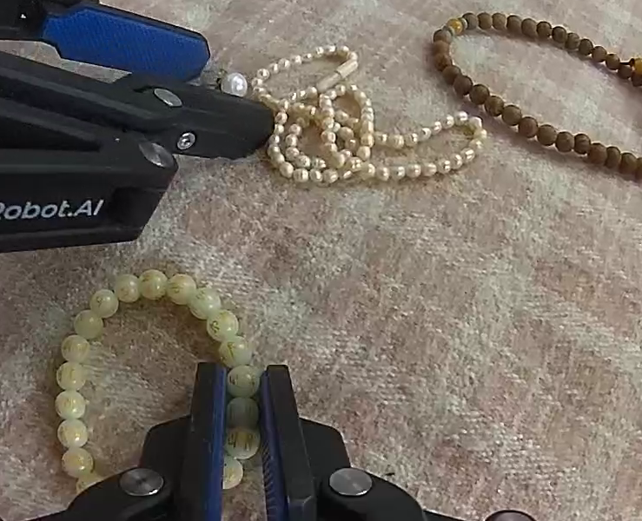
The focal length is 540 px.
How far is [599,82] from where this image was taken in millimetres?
178

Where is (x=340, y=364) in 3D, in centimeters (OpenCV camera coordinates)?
(0.5, 2.5, 13.0)

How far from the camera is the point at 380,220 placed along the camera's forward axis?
0.15m

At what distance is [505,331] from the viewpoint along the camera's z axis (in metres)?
0.13

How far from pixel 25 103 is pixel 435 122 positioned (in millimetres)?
118

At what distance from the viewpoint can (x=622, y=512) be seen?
0.11 m

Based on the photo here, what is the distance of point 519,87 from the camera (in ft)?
0.57

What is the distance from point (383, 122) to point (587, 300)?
0.08m

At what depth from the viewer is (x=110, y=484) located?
0.07 metres

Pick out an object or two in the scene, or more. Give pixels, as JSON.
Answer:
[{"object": "pale yellow bead bracelet", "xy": [89, 373]}]

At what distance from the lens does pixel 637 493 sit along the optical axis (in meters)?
0.12

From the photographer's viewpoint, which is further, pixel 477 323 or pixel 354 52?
pixel 354 52

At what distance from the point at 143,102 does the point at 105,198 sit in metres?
0.03

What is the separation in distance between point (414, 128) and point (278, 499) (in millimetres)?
121

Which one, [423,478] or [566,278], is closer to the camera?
[423,478]

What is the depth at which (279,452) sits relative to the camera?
8.7 cm

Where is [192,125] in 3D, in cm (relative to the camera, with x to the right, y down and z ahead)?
(-3.0, -3.2, 12.1)

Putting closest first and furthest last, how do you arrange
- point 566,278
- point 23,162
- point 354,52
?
point 23,162, point 566,278, point 354,52
